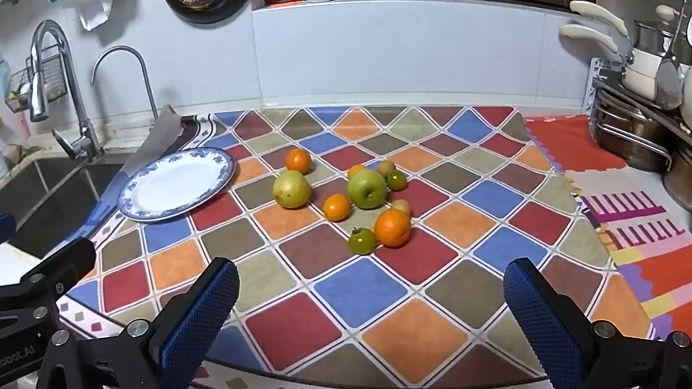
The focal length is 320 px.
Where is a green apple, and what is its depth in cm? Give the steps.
Position in the image: (367, 187)
Opposite edges: (353, 175), (381, 202)
Size in the image = √((381 − 353)² + (202 − 175)²) = 39 px
Actual size ≈ 4.8 cm
Distance = focal length × actual size / size in the image = 320 × 4.8 / 39 = 39.4 cm
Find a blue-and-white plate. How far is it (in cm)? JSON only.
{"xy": [170, 187], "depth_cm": 45.9}
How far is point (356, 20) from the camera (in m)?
0.564
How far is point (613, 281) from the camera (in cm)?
25.6
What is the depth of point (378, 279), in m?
0.309
